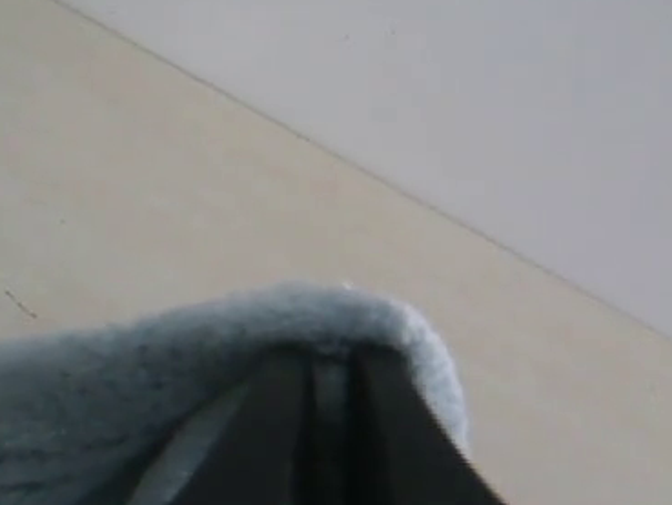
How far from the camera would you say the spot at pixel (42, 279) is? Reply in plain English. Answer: Looks like 52.4 centimeters.
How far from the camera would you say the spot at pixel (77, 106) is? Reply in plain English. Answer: Looks like 61.1 centimeters.
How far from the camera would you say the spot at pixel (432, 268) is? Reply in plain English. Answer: Looks like 67.7 centimeters.
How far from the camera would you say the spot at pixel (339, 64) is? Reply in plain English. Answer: Looks like 63.7 centimeters.
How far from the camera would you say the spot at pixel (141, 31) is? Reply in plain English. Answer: Looks like 65.9 centimeters.
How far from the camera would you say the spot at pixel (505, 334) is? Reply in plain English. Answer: Looks like 67.2 centimeters.
